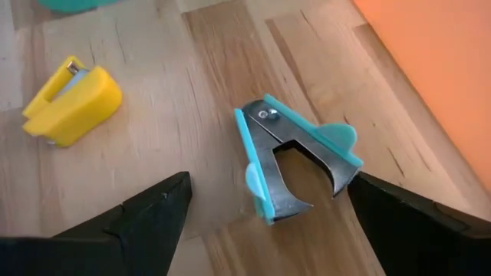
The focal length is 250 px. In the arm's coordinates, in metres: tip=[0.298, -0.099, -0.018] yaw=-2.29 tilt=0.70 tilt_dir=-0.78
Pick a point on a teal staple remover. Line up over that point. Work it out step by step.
Teal staple remover: at (267, 147)
Where the gripper would land: (273, 180)
Gap right in the image ≈ -0.004 m
Gap up in the image ≈ 0.010 m
Image right, in the arm's axes = (cos(yaw), sin(yaw)) = (cos(-2.29), sin(-2.29)) = (-0.659, -0.752)
Image up, in the arm's axes = (-sin(yaw), cos(yaw)) = (0.752, -0.659)
Move = gap right × image right + gap up × image up = -0.004 × (-0.659, -0.752) + 0.010 × (0.752, -0.659) = (0.010, -0.004) m
Target = tip + move = (0.298, -0.099) + (0.010, -0.004) = (0.308, -0.103) m
Length of the move = √(0.010² + (-0.004)²) = 0.011 m
Lined up already (within 0.02 m)? 0.011 < 0.02, so yes
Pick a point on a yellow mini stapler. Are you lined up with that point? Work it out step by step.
Yellow mini stapler: at (73, 100)
Where the gripper would land: (273, 180)
Gap right in the image ≈ -0.082 m
Gap up in the image ≈ 0.029 m
Image right, in the arm's axes = (cos(yaw), sin(yaw)) = (cos(-2.29), sin(-2.29)) = (-0.659, -0.752)
Image up, in the arm's axes = (-sin(yaw), cos(yaw)) = (0.752, -0.659)
Move = gap right × image right + gap up × image up = -0.082 × (-0.659, -0.752) + 0.029 × (0.752, -0.659) = (0.076, 0.043) m
Target = tip + move = (0.298, -0.099) + (0.076, 0.043) = (0.374, -0.056) m
Length of the move = √(0.076² + 0.043²) = 0.087 m
Lined up (within 0.02 m)? 0.087 ≥ 0.02, so no
